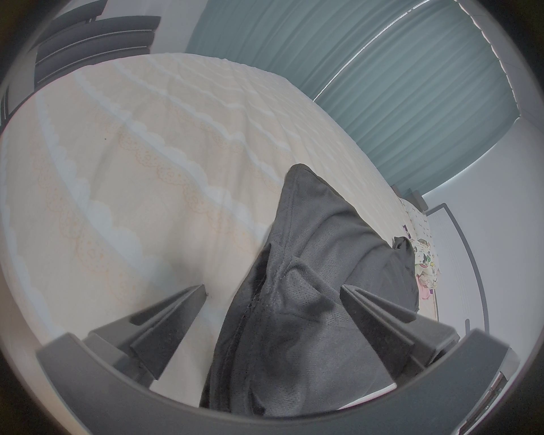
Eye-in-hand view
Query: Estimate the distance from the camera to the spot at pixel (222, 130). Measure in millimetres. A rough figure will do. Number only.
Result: 159
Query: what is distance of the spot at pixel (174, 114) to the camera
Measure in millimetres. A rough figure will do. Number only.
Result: 130
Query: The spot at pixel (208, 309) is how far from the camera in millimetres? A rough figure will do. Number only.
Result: 79
